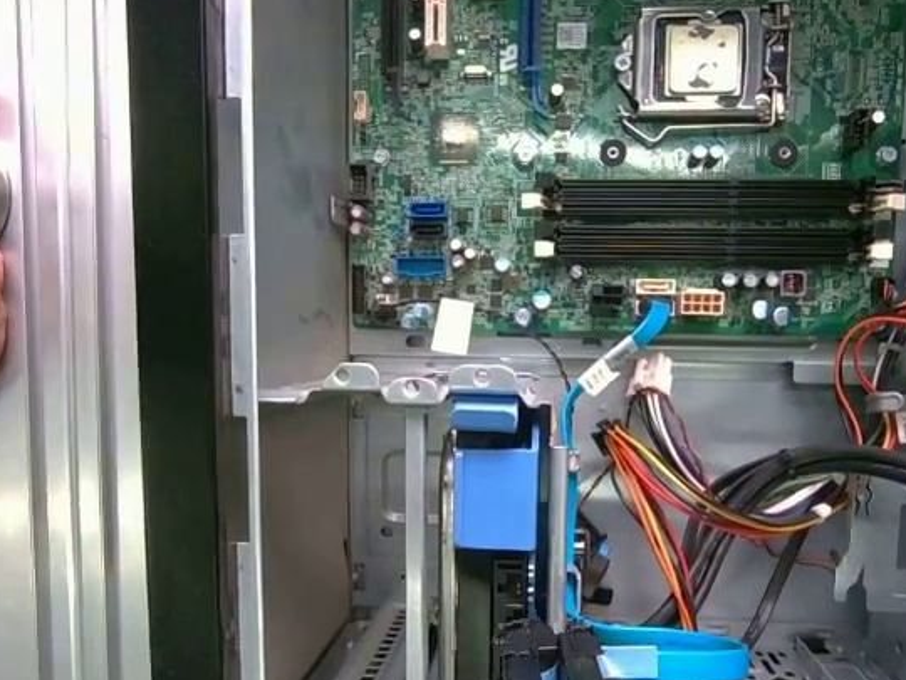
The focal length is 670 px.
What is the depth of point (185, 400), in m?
0.164
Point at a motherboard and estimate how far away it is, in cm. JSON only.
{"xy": [576, 158], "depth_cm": 30.9}
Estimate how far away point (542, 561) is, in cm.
19.0
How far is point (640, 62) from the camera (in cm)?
29.9
